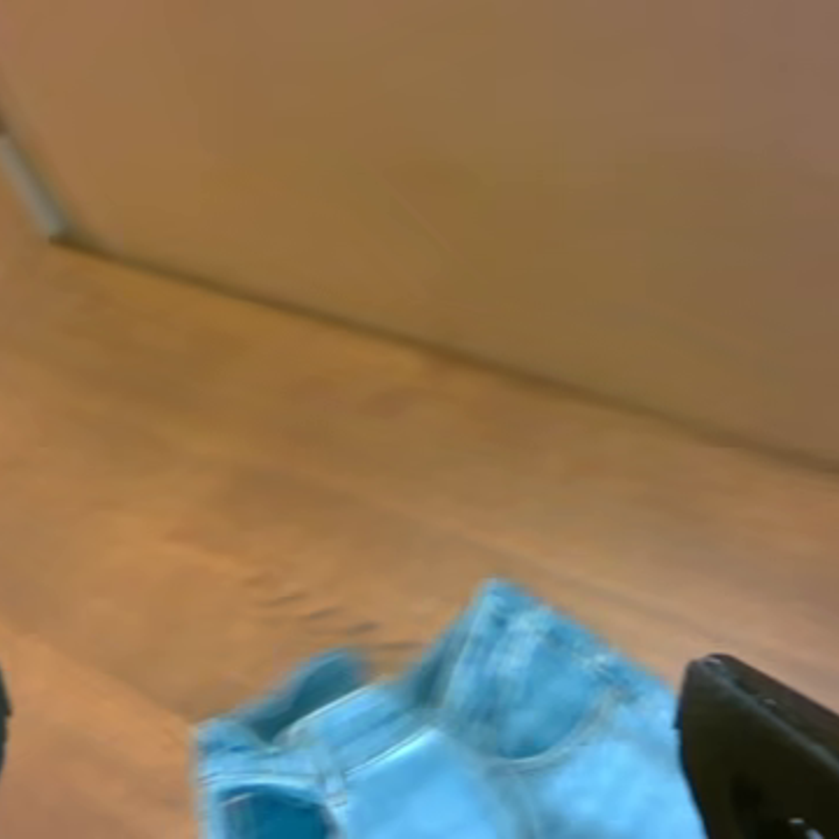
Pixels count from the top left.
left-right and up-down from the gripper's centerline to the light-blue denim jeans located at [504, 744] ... 10.5 centimetres right, then 32.6 centimetres down
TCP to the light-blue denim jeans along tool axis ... 28.6 centimetres
